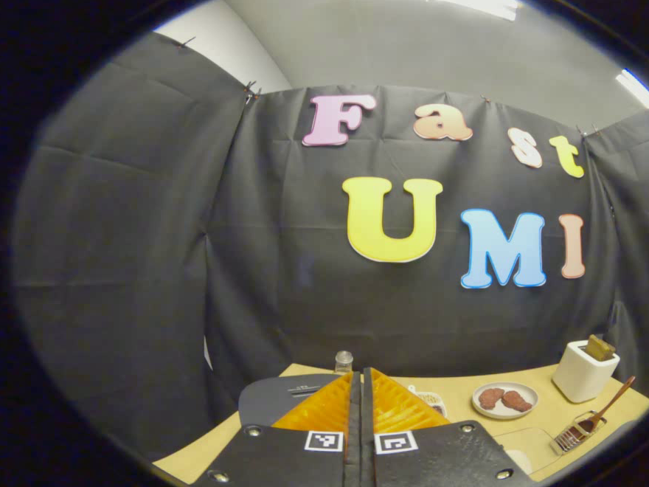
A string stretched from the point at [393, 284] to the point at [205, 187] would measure 0.838 metres.
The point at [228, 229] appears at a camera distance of 0.864 metres.
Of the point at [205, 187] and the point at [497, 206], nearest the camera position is the point at [497, 206].
